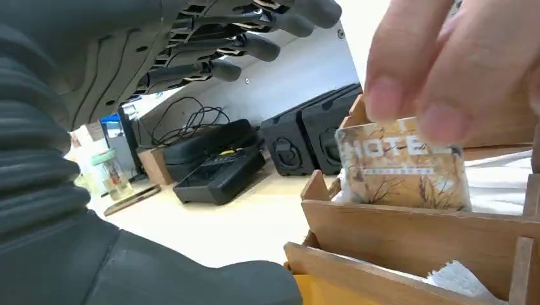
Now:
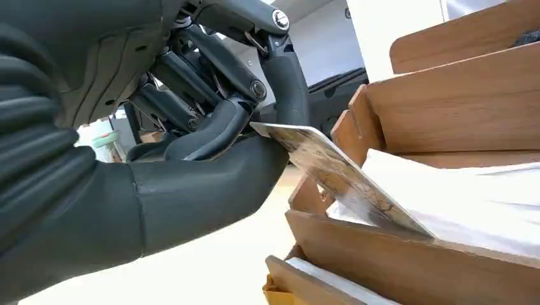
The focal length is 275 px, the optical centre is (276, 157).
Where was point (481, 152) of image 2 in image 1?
[467, 149]
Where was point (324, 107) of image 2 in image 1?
[322, 119]
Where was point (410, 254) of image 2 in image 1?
[412, 226]
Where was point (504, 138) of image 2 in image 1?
[485, 136]
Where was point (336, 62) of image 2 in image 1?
[330, 79]
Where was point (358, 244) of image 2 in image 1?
[367, 225]
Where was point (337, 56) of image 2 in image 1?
[330, 73]
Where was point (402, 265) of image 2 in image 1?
[406, 237]
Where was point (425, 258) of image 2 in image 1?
[425, 228]
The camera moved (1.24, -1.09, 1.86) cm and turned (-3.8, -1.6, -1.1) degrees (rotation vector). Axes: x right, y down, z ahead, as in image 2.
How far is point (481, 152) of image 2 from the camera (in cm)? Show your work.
Same point in image 1: (467, 149)
Lens distortion: small
Corrected for the turn = (467, 149) rotated by (3.8, 1.6, 1.1) degrees = (480, 134)
Parallax in y = 134 − 152 = -18 px
Pixels from centre = 134 − 157 = -23 px
Depth = (focal length × move down − pixels from centre × move ahead) / parallax = (275 × (-1.09) − (-23) × 1.86) / (-18) = (-299.75 − (-42.78)) / (-18) = -256.97 / (-18) = 14.3 cm
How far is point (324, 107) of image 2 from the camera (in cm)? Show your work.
Same point in image 1: (322, 119)
Lens distortion: small
Corrected for the turn = (322, 119) rotated by (3.8, 1.6, 1.1) degrees = (331, 101)
Parallax in x = 331 − 324 = 7 px, too small to triangulate
Estimated depth ≈ 33.1 cm
